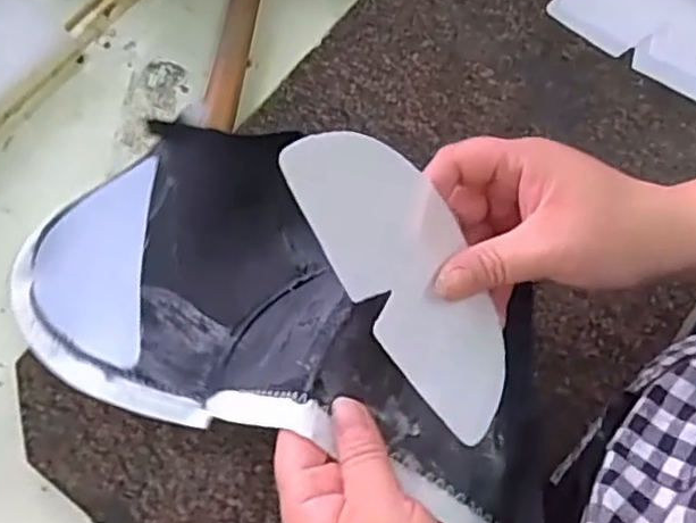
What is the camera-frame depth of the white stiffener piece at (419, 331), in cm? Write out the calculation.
Opposite edges: (305, 136), (484, 437)
Physical size across the line of sight ~ 15.2 cm
Size in the image = sqrt((484 - 305)**2 + (437 - 136)**2) = 350 px
Focal length ~ 700 px
Depth = focal length * physical size / size in the image = 700 * 15.2 / 350 = 30.4 cm
